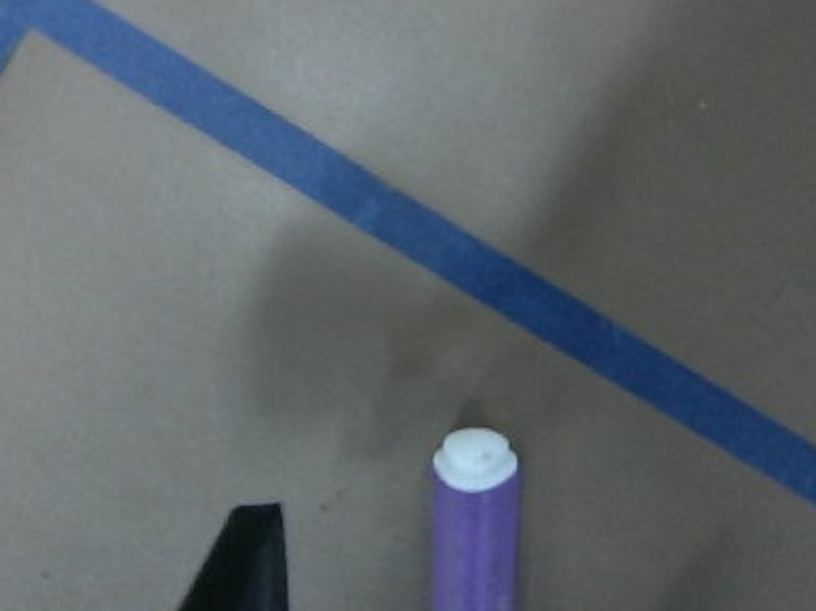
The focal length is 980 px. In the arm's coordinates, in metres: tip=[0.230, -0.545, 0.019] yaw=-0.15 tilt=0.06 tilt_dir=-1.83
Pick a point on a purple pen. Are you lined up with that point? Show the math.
Purple pen: at (477, 485)
Going straight down, the gripper lands at: (558, 458)
Offset right in the picture ≈ -0.015 m
Offset up in the picture ≈ 0.001 m
Picture right, in the arm's axes = (cos(yaw), sin(yaw)) = (cos(-0.15), sin(-0.15)) = (0.989, -0.149)
Picture up, in the arm's axes = (-sin(yaw), cos(yaw)) = (0.149, 0.989)
Move = offset right * picture right + offset up * picture up = -0.015 * (0.989, -0.149) + 0.001 * (0.149, 0.989) = (-0.015, 0.003) m
Target = tip + move = (0.230, -0.545) + (-0.015, 0.003) = (0.215, -0.542) m
Length of the move = sqrt((-0.015)^2 + 0.003^2) = 0.015 m
Lined up (within 0.02 m)? 0.015 < 0.02, so yes
